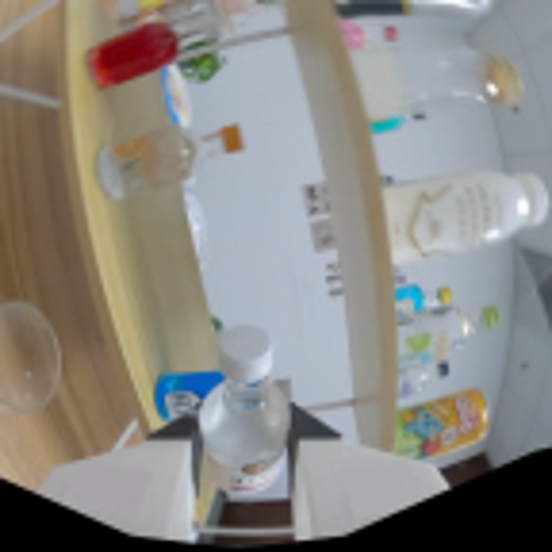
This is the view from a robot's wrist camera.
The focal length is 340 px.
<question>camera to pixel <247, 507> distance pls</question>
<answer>I'd estimate 252cm.</answer>
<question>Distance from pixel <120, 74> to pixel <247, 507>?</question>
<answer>It comes to 326cm.</answer>
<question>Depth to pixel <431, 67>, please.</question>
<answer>I'd say 16cm.</answer>
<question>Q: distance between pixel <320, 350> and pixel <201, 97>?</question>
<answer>Roughly 181cm in a straight line.</answer>
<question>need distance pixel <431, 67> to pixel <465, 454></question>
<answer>Roughly 350cm in a straight line.</answer>
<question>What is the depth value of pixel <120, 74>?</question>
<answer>19cm from the camera.</answer>
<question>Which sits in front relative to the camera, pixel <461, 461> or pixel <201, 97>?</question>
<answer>Pixel <201, 97>.</answer>
